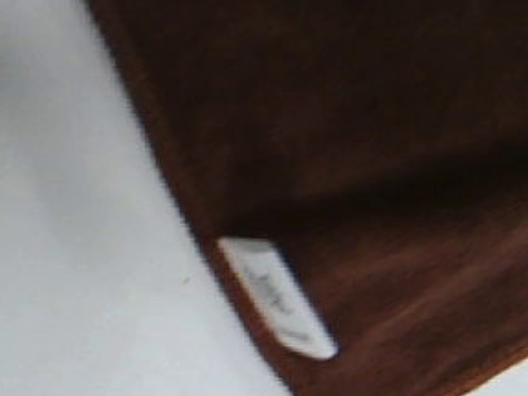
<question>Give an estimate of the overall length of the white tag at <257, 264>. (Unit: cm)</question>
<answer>Best guess, 3.5 cm.</answer>
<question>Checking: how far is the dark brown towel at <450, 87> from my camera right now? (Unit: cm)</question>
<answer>Roughly 19.6 cm from the viewpoint.</answer>
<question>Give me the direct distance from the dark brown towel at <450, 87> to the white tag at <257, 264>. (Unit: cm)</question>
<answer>It's about 5.6 cm.</answer>
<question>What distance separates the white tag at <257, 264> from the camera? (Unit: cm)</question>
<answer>The white tag at <257, 264> sits about 20.7 cm away.</answer>
